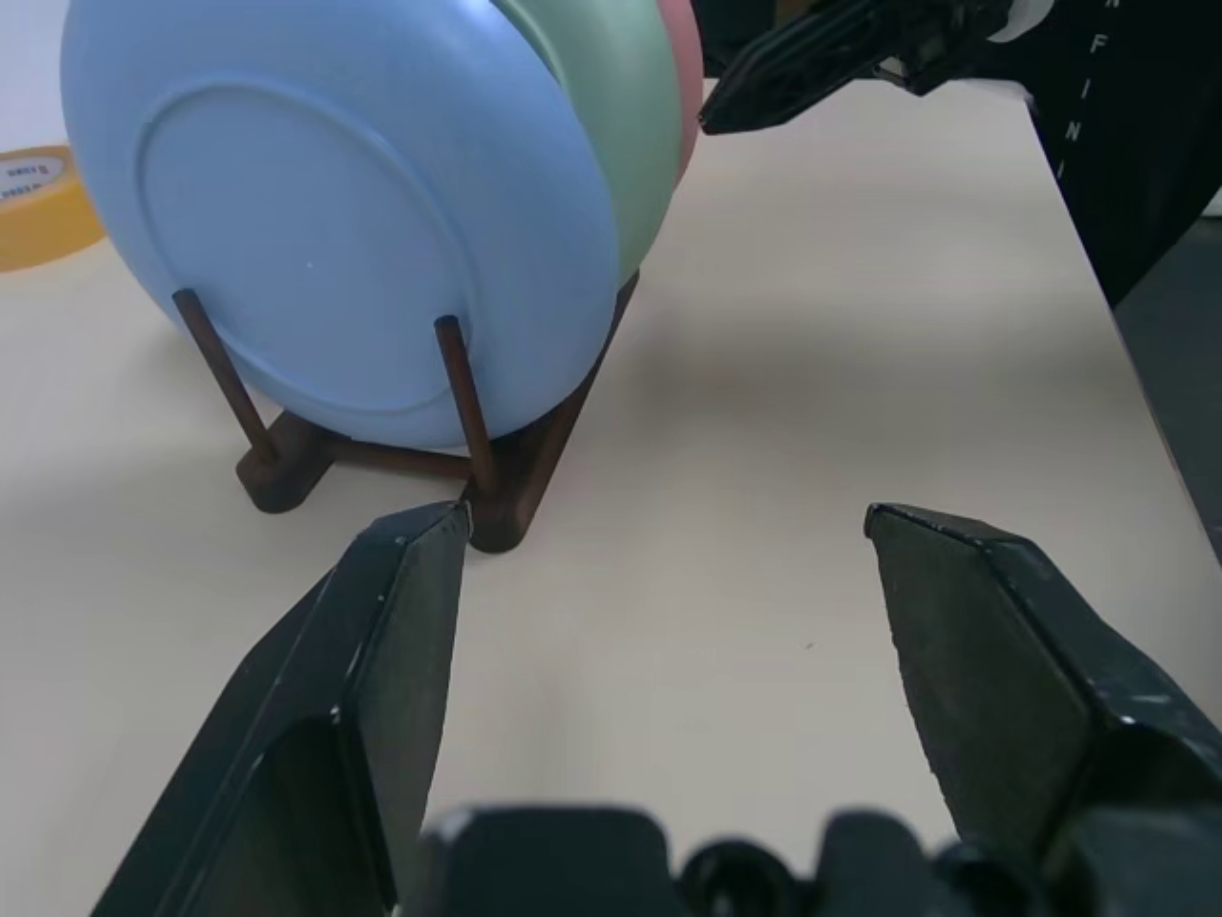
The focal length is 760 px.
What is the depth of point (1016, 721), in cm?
6.8
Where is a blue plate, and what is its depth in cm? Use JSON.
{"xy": [354, 170], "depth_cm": 19.4}
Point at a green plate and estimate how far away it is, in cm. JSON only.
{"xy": [608, 52], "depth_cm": 22.6}
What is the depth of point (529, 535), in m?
0.273
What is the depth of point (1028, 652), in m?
0.067
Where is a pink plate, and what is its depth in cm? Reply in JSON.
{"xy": [684, 46], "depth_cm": 26.0}
